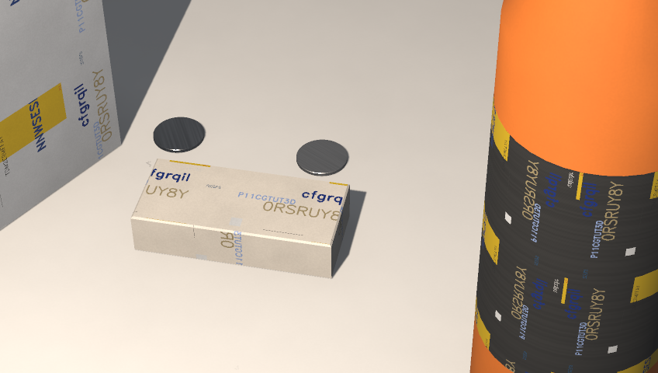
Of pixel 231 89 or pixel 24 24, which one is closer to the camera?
pixel 24 24

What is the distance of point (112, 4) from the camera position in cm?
82.0

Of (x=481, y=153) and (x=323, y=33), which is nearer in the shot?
(x=481, y=153)

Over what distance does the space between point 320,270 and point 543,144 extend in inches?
7.54

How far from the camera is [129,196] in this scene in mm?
705

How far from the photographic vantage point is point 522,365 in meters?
0.566

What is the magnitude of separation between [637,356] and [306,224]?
168 millimetres

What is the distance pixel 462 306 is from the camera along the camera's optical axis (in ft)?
2.139

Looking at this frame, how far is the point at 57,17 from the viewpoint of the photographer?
0.656 metres

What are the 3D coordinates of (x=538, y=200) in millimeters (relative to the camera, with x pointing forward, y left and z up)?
(510, -71, -5)

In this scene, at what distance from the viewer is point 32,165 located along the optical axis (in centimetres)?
68.6

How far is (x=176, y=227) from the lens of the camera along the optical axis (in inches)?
26.09

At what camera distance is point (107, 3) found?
32.29 inches

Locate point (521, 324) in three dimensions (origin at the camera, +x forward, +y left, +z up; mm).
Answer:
(553, -71, -51)

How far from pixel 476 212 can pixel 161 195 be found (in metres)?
0.146

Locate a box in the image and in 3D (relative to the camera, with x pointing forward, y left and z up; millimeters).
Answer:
(242,217), at (664, 38, -14)

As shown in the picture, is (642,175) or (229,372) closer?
(642,175)

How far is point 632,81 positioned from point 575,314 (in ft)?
0.349
